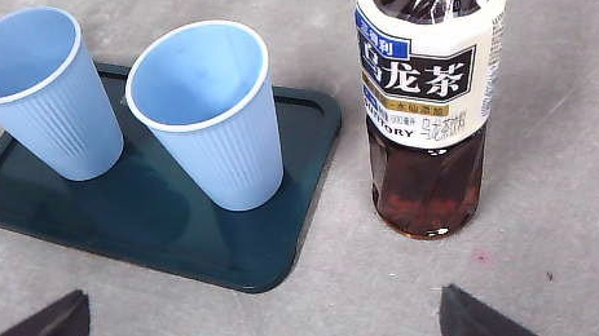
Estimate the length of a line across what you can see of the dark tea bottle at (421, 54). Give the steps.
Real size ≈ 5.7 cm
Endpoints: (359, 47), (497, 63)
Size in the image = √((497 − 359)² + (63 − 47)²) = 139 px
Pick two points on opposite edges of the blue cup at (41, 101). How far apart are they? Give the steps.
Real size ≈ 7.5 cm
Endpoints: (13, 136), (85, 49)
Size in the image = √((85 − 13)² + (136 − 49)²) = 113 px
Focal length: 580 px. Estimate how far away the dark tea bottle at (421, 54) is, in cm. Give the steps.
Depth = focal length × real size / size in the image = 580 × 5.7 / 139 = 23.8 cm
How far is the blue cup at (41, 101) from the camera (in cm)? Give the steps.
Depth = focal length × real size / size in the image = 580 × 7.5 / 113 = 38.5 cm
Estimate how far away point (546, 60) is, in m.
0.41
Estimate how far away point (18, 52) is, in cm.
40.4
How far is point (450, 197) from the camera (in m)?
0.32
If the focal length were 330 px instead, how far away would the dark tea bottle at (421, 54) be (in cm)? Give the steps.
Depth = focal length × real size / size in the image = 330 × 5.7 / 139 = 13.5 cm
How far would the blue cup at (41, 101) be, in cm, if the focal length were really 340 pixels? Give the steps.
Depth = focal length × real size / size in the image = 340 × 7.5 / 113 = 22.6 cm
